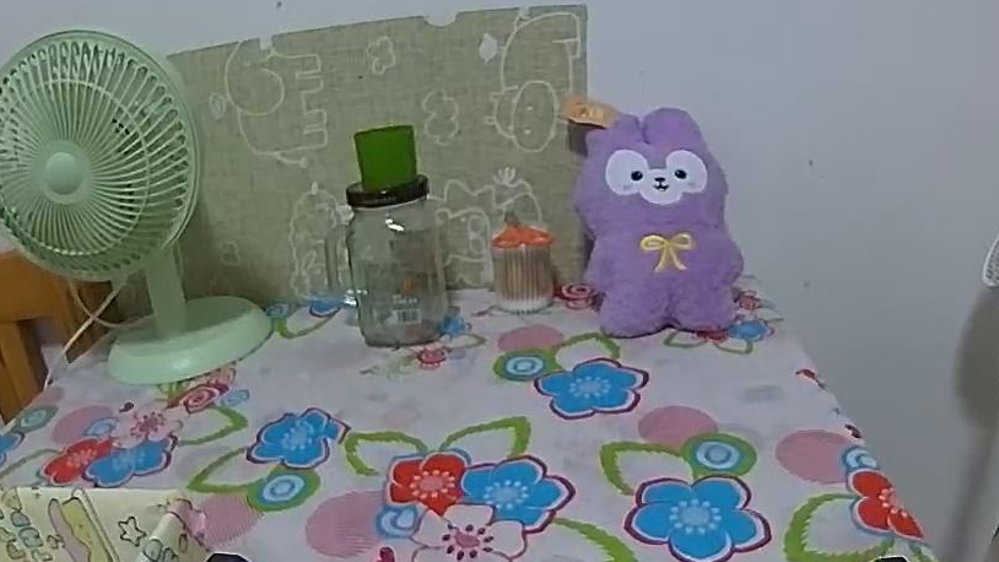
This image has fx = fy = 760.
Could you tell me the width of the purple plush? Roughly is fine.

12 cm

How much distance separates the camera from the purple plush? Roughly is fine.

63 cm

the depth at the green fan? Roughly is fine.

49 cm

